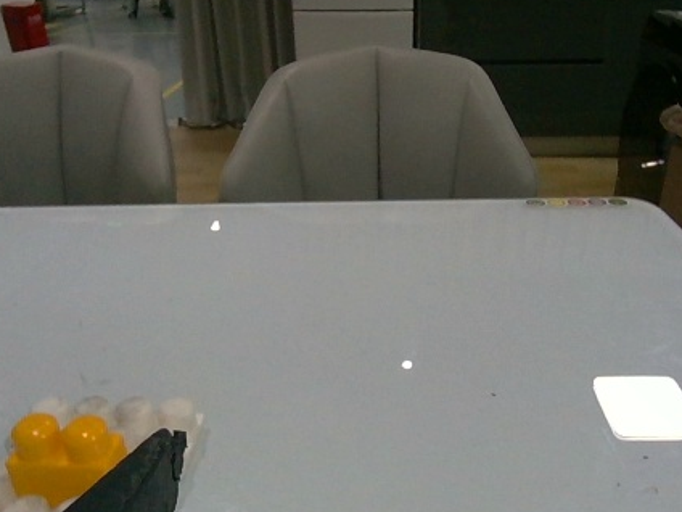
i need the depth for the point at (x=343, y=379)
approximately 21.4 inches
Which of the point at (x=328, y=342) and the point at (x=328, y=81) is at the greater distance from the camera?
the point at (x=328, y=81)
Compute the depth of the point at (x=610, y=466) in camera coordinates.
approximately 17.3 inches
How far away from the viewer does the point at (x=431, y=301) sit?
approximately 25.8 inches
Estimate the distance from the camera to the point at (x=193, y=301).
approximately 26.5 inches
